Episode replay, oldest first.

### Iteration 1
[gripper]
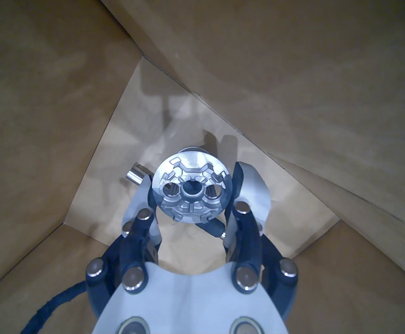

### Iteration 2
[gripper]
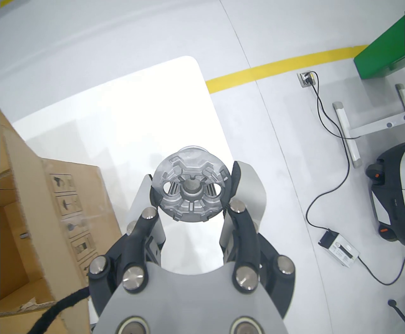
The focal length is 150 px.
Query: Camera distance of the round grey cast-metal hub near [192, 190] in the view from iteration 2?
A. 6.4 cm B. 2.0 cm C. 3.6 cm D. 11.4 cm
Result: D.
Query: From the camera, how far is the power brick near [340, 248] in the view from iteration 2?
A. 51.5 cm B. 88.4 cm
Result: B.
